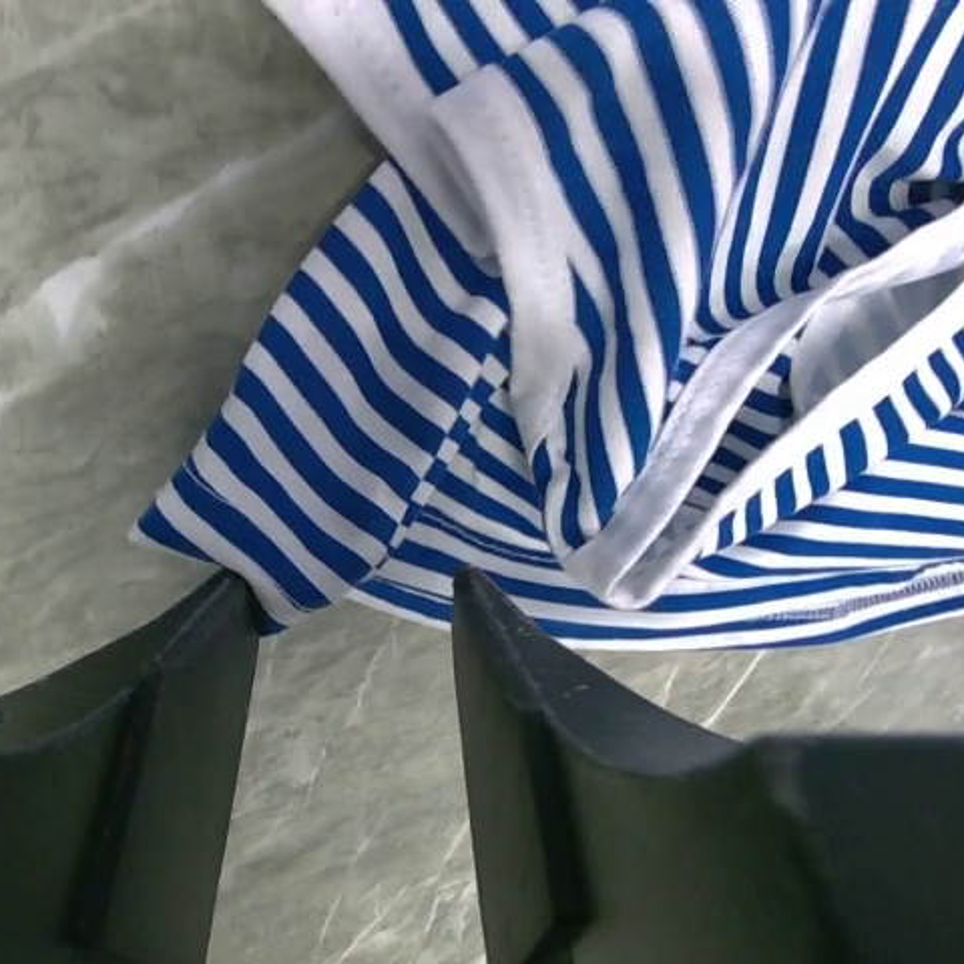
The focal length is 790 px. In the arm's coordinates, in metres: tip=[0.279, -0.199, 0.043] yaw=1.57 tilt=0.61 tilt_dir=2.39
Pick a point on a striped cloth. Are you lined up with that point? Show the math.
Striped cloth: pixel (659, 340)
Where the gripper would land if lowered vertically: (354, 579)
Gap right in the picture ≈ 0.056 m
Gap up in the picture ≈ 0.043 m
Picture right, in the arm's axes = (cos(yaw), sin(yaw)) = (cos(1.57), sin(1.57)) = (0.001, 1.000)
Picture up, in the arm's axes = (-sin(yaw), cos(yaw)) = (-1.000, 0.001)
Move = gap right · picture right + gap up · picture up = 0.056 · (0.001, 1.000) + 0.043 · (-1.000, 0.001) = (-0.043, 0.056) m
Goal = tip + move = (0.279, -0.199) + (-0.043, 0.056) = (0.236, -0.143) m
Distance to move = √((-0.043)² + 0.056²) = 0.071 m
Lined up (within 0.02 m)? 0.071 ≥ 0.02, so no
